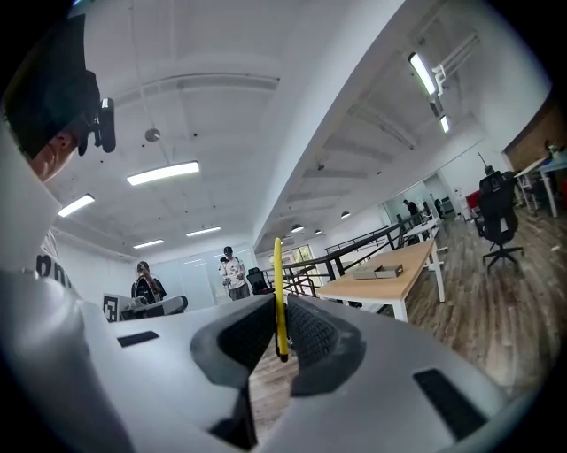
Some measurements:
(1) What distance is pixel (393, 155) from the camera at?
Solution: 4157 mm
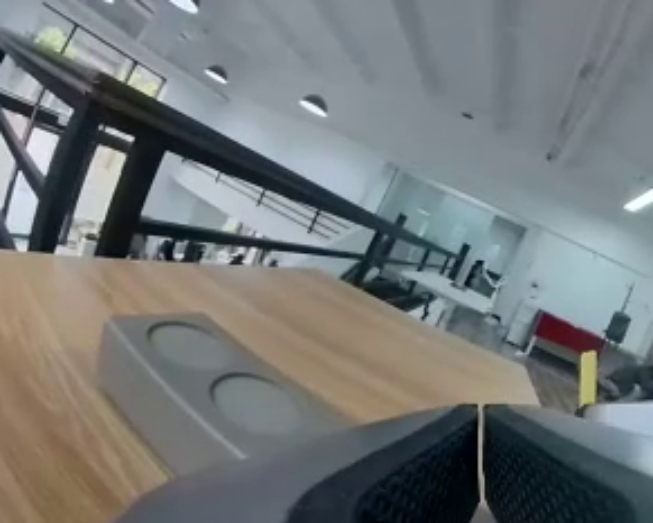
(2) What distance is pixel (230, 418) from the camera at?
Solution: 266 mm
